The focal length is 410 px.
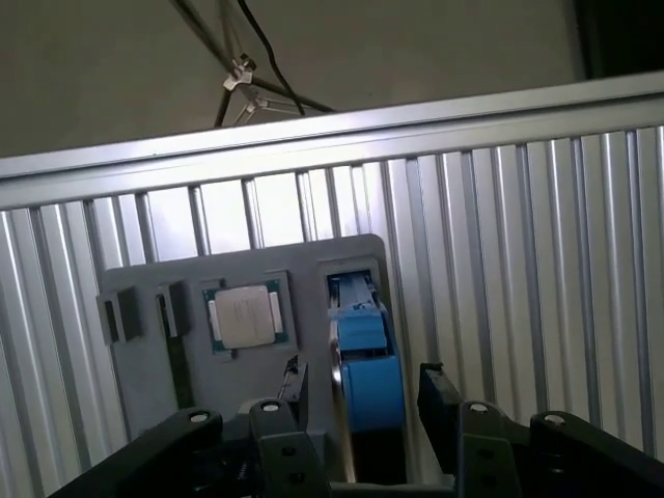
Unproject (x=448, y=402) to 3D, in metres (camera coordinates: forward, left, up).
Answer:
(0.123, -0.035, -0.044)

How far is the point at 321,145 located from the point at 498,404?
0.234 metres

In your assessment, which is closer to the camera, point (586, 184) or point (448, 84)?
point (586, 184)

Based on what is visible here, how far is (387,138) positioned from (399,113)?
0.064 ft

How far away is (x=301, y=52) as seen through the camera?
102.4cm

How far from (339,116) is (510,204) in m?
0.140

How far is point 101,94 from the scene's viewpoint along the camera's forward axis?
1054mm

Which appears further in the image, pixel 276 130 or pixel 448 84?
pixel 448 84

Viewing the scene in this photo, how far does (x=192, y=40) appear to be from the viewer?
1041 millimetres

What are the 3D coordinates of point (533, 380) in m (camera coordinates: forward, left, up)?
(0.308, -0.153, -0.095)

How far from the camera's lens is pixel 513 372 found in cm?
30.8

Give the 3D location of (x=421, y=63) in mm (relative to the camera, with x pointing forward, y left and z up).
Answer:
(1024, -227, 479)

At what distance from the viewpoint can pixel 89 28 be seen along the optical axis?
3.425ft

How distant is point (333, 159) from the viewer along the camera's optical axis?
0.968ft

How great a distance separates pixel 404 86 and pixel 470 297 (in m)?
0.866

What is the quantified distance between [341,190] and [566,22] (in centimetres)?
108.1

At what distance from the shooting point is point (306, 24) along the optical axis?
102.0 cm

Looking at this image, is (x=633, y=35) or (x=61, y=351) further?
(x=633, y=35)

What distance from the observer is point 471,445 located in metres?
0.092

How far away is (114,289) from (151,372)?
2.62 inches

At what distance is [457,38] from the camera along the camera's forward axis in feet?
3.355

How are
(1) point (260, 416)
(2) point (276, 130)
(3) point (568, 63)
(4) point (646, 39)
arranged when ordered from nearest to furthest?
(1) point (260, 416)
(2) point (276, 130)
(4) point (646, 39)
(3) point (568, 63)

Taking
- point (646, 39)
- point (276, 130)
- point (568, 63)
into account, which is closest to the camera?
point (276, 130)
